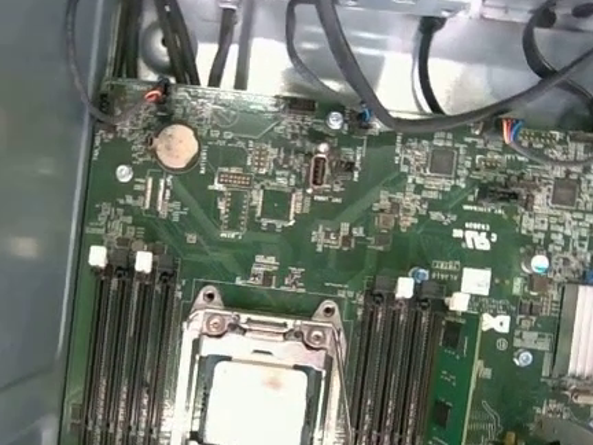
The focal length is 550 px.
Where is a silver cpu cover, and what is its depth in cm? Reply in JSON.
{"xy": [258, 374], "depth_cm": 24.6}
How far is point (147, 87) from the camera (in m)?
0.25
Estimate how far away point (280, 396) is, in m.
0.25
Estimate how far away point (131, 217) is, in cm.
25.5
